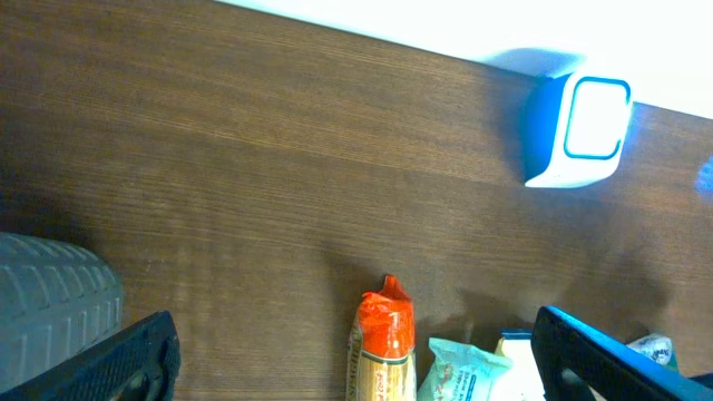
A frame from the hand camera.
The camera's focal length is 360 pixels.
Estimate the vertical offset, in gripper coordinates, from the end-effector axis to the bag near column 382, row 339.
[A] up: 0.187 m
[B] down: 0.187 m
[B] down: 0.187 m
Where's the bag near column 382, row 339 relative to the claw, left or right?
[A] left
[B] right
[B] right
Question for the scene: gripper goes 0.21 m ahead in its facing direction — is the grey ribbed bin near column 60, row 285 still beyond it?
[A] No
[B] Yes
[A] No
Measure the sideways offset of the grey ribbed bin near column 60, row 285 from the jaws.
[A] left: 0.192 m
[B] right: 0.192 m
[A] left: 0.192 m
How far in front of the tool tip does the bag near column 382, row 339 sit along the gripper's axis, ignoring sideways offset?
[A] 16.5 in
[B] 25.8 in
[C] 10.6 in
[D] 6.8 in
[D] 6.8 in
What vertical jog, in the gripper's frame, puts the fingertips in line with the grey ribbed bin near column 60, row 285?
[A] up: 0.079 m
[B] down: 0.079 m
[B] down: 0.079 m
